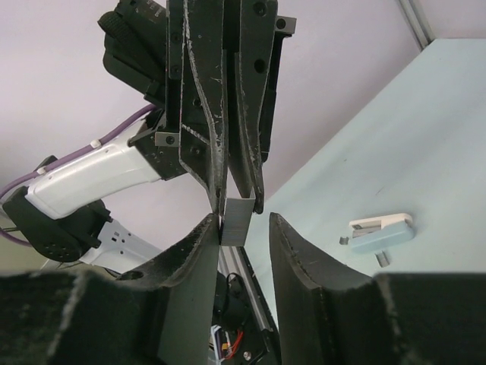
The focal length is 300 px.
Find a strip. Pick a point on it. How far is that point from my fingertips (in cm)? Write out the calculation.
Where the fingertips would meet: pixel (244, 218), depth ≈ 14.9 cm
Strip: pixel (240, 220), depth ≈ 14.0 cm
Forward = object depth - fingertip depth = 14.0 - 14.9 = -0.9 cm
Right of the fingertips ≈ -0.2 cm
Down from the fingertips ≈ 0.0 cm
Distance = sqrt(forward^2 + right^2 + down^2) = sqrt((-0.9)^2 + (-0.2)^2 + 0.0^2) = 0.9 cm
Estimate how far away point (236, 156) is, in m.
0.150
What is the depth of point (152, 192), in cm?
76.9
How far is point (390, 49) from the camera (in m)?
0.727
